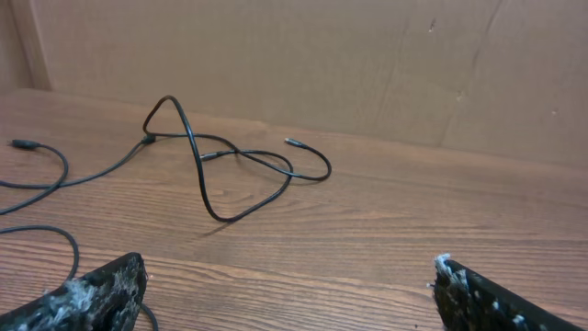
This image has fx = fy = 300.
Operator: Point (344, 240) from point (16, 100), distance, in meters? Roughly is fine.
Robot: Roughly 0.65 m
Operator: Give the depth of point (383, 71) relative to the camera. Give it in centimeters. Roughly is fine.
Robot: Roughly 56 cm
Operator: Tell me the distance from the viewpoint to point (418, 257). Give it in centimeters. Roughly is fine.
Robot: Roughly 34 cm
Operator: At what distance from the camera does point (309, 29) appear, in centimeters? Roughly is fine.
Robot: Roughly 53 cm
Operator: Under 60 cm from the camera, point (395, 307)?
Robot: Yes
